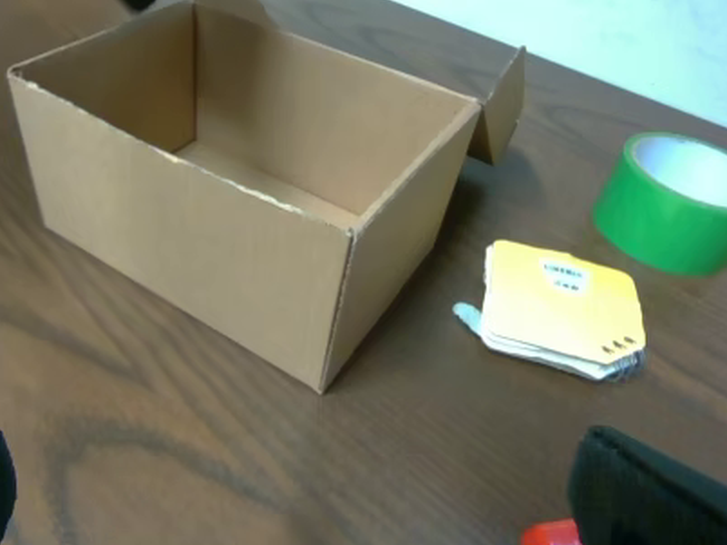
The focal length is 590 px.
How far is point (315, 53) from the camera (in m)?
0.35
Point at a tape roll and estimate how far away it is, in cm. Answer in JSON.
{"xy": [668, 209], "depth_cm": 34.4}
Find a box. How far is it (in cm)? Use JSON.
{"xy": [246, 158], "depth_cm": 40.9}
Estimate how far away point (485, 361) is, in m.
0.30
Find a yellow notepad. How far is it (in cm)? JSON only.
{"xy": [559, 317], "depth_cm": 30.0}
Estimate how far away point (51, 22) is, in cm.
55.5
